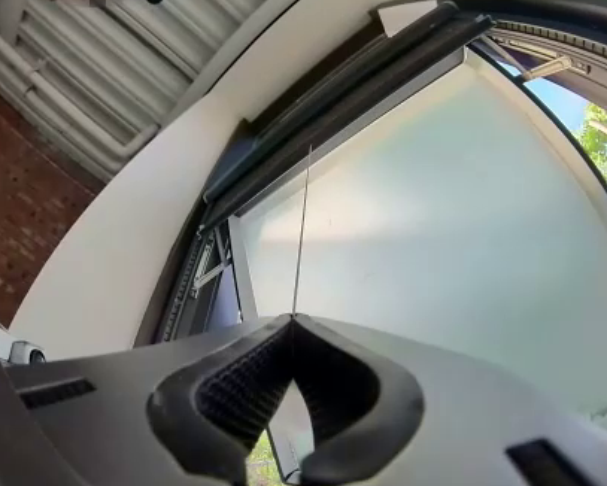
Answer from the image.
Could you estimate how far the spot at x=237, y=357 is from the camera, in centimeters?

7.6 cm.

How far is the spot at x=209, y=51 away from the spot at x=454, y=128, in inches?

60.3 in.

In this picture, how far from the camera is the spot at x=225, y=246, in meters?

0.652 m.

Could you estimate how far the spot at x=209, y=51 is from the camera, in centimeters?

106.6 cm.

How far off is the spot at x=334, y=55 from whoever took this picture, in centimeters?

90.1 cm.

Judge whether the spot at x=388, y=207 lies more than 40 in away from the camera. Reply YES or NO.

NO.

